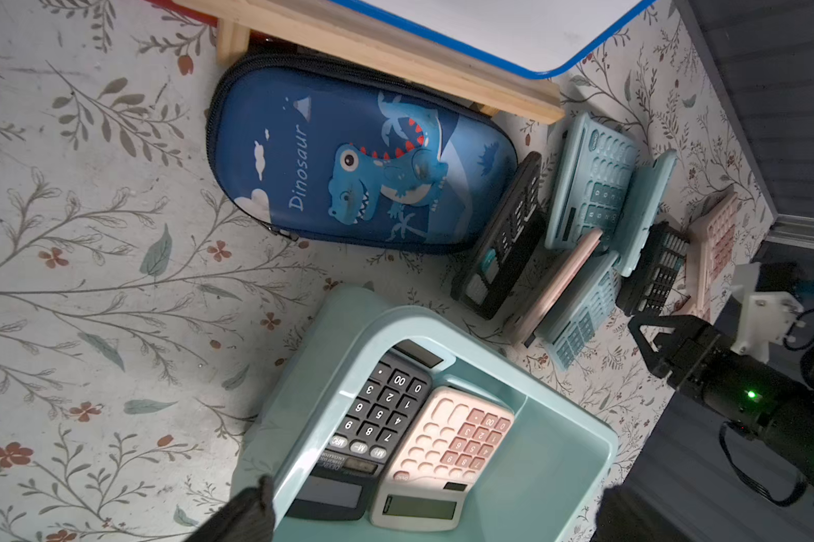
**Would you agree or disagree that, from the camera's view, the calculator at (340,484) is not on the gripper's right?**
agree

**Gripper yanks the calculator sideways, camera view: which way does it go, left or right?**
right

